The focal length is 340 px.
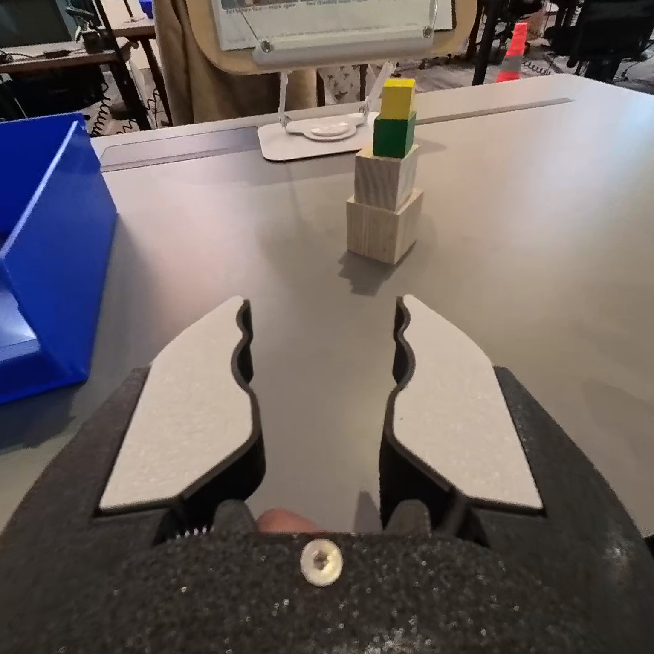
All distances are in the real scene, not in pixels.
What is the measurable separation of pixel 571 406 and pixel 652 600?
189mm

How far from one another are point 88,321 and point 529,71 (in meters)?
4.369

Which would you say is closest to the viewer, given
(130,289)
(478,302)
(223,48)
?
(478,302)

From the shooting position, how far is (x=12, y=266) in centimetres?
17.4

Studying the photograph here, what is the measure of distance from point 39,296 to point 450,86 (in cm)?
427.0

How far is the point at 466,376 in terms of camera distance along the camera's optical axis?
3.44 inches

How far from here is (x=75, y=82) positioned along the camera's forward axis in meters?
2.065

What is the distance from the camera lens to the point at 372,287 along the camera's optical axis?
29.3cm

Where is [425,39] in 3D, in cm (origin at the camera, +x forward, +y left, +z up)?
(40.5, -11.8, 34.3)

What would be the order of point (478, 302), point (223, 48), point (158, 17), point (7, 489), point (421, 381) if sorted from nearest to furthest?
point (421, 381)
point (7, 489)
point (478, 302)
point (223, 48)
point (158, 17)

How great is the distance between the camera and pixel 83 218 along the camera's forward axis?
290 millimetres

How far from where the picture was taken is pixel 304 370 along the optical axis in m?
0.238

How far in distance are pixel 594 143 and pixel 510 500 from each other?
0.605 meters

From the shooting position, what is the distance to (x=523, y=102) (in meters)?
0.620

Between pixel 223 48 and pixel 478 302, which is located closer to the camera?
pixel 478 302

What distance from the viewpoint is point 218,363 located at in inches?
3.62

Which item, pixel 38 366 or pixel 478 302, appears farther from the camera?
pixel 478 302

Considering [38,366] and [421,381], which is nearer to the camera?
[421,381]

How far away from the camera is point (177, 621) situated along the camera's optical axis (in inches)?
1.73

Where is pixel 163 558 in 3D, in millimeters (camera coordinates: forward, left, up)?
(50, 23, -33)

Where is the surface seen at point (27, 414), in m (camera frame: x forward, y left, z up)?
(0.225, 0.195, -0.057)

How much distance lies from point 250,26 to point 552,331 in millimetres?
441

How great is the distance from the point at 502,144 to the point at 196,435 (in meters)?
0.581
